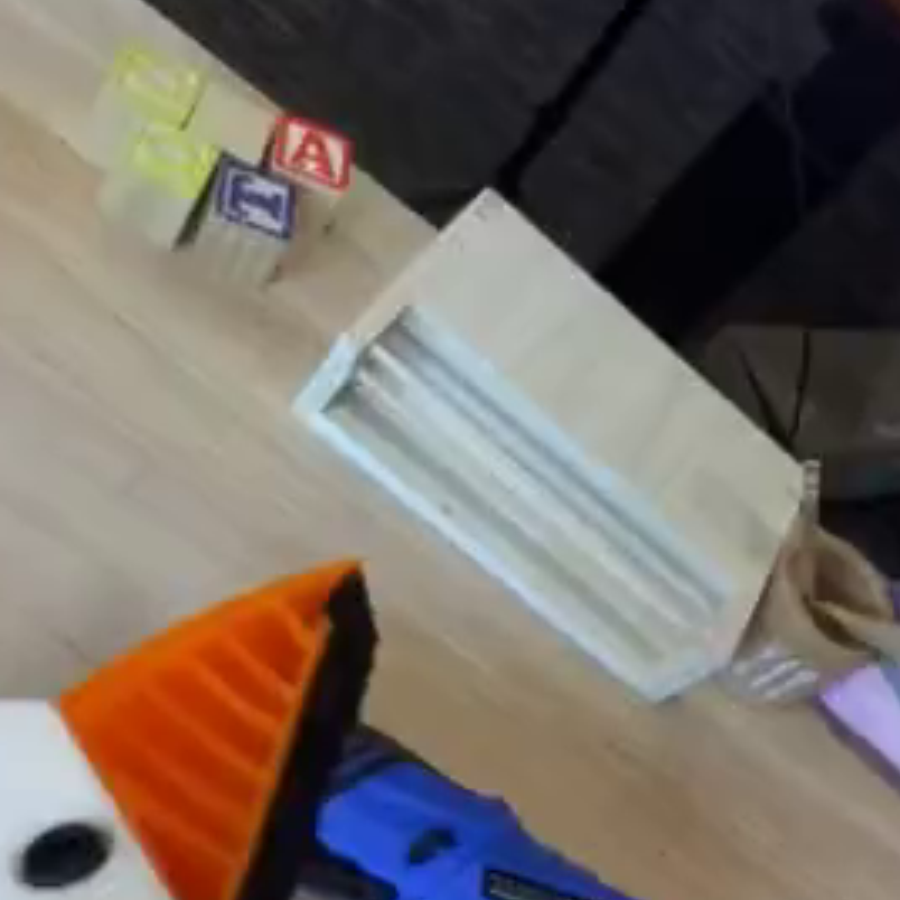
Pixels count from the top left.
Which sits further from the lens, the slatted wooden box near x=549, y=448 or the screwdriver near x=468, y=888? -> It would be the slatted wooden box.
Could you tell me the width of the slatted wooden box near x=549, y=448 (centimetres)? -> Close to 12.5 cm.
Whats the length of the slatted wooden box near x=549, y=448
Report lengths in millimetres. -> Best guess, 188 mm.
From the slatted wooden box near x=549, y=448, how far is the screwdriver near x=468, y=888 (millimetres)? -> Around 172 mm, point to point.
